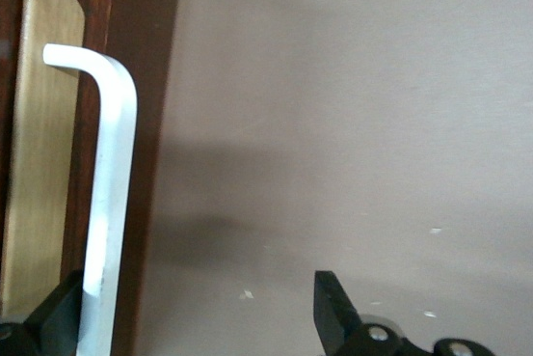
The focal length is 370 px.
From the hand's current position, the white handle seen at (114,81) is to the left.
